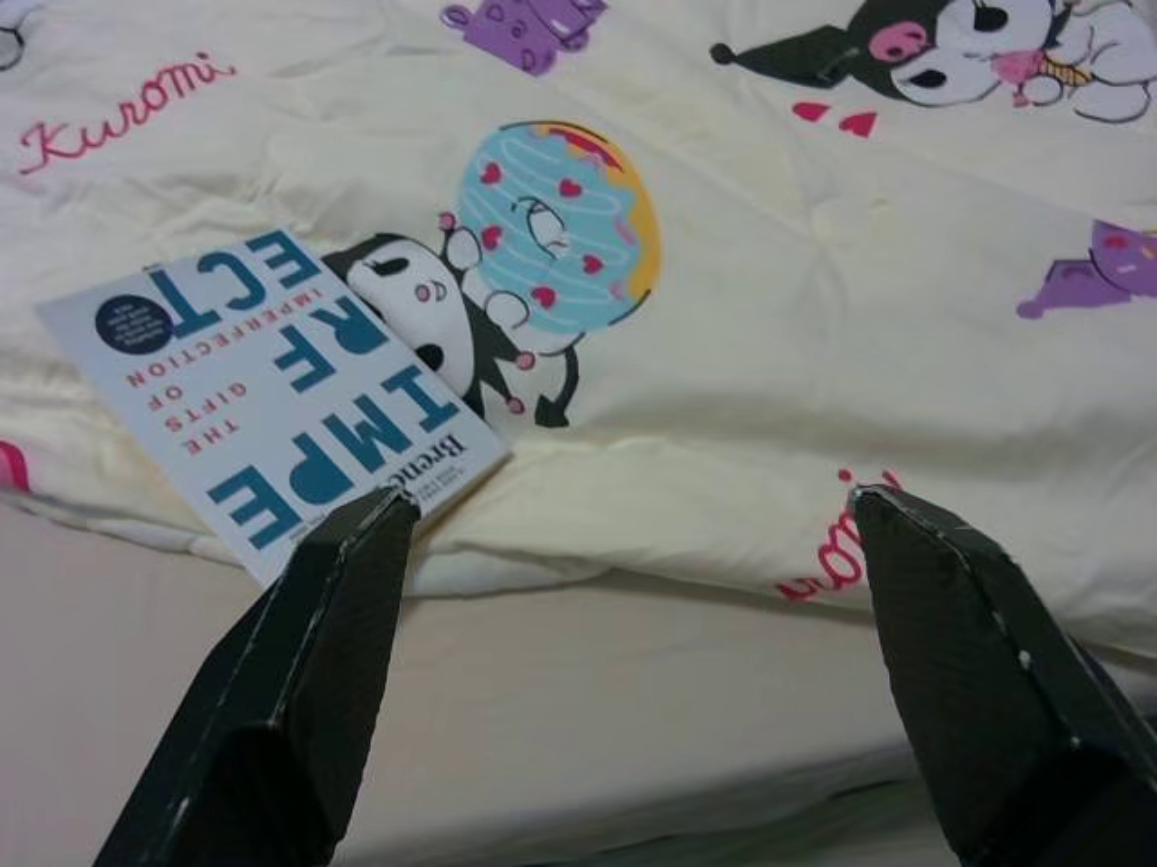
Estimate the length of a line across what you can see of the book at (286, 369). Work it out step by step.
Physical span ≈ 13.7 cm
Edges: (166, 474), (362, 303)
Span in pixels = sqrt((362 - 166)^2 + (474 - 303)^2) = 260 px
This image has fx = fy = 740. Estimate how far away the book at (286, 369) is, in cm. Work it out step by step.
Distance from the camera = focal length * physical span / span in pixels = 740 * 13.7 / 260 = 39.0 cm
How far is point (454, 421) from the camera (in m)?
0.394
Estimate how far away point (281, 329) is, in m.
0.392
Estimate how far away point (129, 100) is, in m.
0.451
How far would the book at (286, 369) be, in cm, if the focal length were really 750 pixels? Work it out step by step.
Distance from the camera = focal length * physical span / span in pixels = 750 * 13.7 / 260 = 39.5 cm
